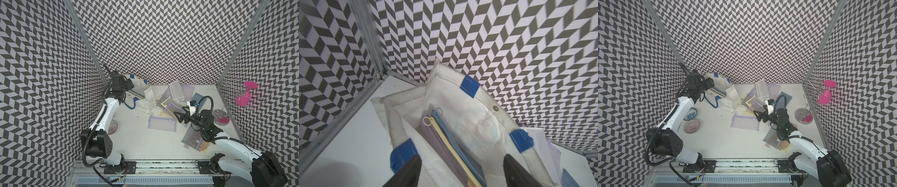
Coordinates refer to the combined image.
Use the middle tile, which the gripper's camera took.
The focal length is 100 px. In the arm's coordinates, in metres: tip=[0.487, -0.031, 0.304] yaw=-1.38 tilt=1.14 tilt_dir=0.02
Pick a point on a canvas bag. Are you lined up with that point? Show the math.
Canvas bag: pixel (468, 103)
Going straight down, the gripper lands at: (420, 173)
Gap right in the picture ≈ 0.069 m
Gap up in the picture ≈ 0.119 m
Picture right, in the arm's axes = (cos(yaw), sin(yaw)) = (cos(-1.38), sin(-1.38)) = (0.190, -0.982)
Picture up, in the arm's axes = (-sin(yaw), cos(yaw)) = (0.982, 0.190)
Move = gap right × picture right + gap up × picture up = 0.069 × (0.190, -0.982) + 0.119 × (0.982, 0.190) = (0.130, -0.045) m
Target = tip + move = (0.487, -0.031) + (0.130, -0.045) = (0.617, -0.076) m
Length of the move = √(0.130² + (-0.045)²) = 0.138 m
Lined up (within 0.02 m)? 0.138 ≥ 0.02, so no
